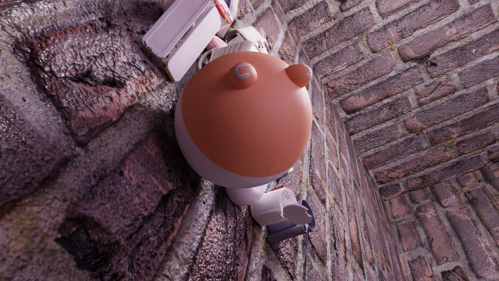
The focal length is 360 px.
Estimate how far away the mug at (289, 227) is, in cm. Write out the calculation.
Edges: (266, 237), (315, 222)
True span ≈ 13.2 cm
Span in pixels = √((315 - 266)² + (237 - 222)²) = 51 px
Distance = focal length × true span / span in pixels = 360 × 13.2 / 51 = 93.2 cm
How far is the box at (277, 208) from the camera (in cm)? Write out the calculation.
Edges: (250, 208), (308, 208)
True span ≈ 13.7 cm
Span in pixels = 308 - 250 = 58 px
Distance = focal length × true span / span in pixels = 360 × 13.7 / 58 = 85.0 cm
